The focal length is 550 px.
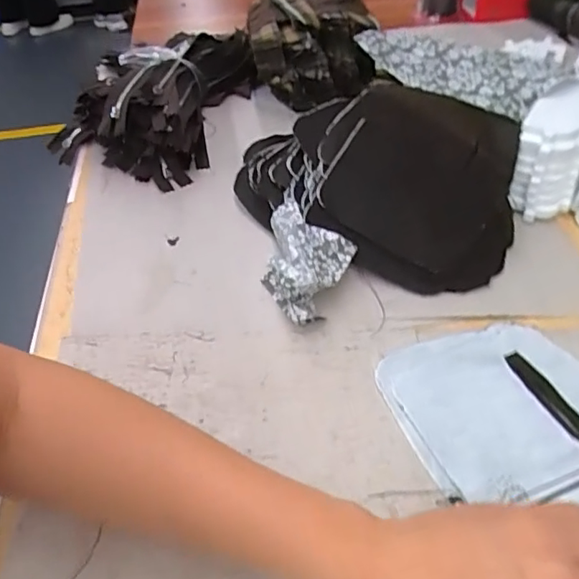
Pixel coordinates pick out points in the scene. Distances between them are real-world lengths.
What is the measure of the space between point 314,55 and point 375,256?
11.37 inches

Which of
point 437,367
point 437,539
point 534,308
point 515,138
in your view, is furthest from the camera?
point 515,138

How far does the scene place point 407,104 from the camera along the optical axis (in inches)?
20.61

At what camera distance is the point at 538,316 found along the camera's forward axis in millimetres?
461

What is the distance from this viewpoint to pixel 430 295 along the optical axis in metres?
0.470

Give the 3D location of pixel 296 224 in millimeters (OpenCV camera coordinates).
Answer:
(5, -56, 466)

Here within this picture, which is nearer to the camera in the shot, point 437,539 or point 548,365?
point 437,539

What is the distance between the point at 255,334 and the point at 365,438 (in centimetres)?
11.1

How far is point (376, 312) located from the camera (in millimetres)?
457

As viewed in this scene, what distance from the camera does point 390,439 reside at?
0.388m

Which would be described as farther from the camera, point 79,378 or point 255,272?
point 255,272

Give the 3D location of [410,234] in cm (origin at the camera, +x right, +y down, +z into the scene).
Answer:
(9.7, -4.7, 47.0)

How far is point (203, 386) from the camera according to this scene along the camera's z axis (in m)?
0.405

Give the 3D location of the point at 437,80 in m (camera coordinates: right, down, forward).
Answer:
(0.155, -0.224, 0.593)

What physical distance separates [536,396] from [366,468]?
130mm

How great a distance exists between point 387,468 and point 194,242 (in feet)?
0.824

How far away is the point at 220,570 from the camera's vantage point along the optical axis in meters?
0.321

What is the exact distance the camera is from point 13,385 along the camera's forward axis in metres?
0.284

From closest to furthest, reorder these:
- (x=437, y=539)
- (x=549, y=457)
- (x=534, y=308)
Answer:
(x=437, y=539) → (x=549, y=457) → (x=534, y=308)

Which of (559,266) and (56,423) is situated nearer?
(56,423)

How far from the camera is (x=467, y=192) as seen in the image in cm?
47.8

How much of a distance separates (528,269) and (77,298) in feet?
1.243

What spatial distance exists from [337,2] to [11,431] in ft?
2.027
